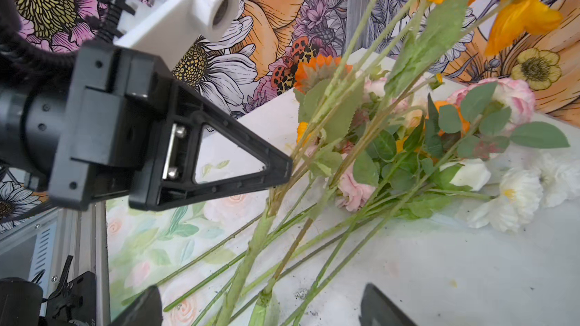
Along the approach direction, how far is the pink rose at (355, 191) past the fingertips? around 0.198 metres
Is the pink rose at (355, 191) to the gripper's left or to its right? right
